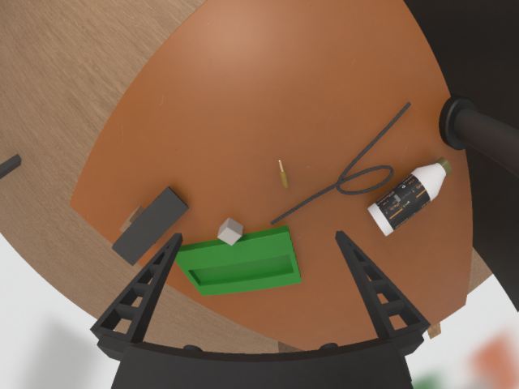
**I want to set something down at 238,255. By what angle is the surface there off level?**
approximately 0 deg

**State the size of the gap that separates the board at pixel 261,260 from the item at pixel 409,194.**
approximately 12.9 centimeters

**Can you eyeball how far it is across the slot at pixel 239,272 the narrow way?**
approximately 5.3 centimeters

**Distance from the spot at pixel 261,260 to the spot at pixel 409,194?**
approximately 27.2 centimeters

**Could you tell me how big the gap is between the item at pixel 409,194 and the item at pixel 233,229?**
approximately 19.8 centimeters

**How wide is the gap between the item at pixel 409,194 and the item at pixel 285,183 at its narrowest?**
approximately 13.1 centimeters

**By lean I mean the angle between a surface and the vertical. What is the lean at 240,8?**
approximately 90 deg

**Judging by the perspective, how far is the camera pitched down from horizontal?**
approximately 59 deg

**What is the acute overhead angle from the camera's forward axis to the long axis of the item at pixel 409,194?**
approximately 44 deg

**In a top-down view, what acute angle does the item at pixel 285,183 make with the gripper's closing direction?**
approximately 75 deg

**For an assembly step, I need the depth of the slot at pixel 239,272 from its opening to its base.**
approximately 1.3 centimeters

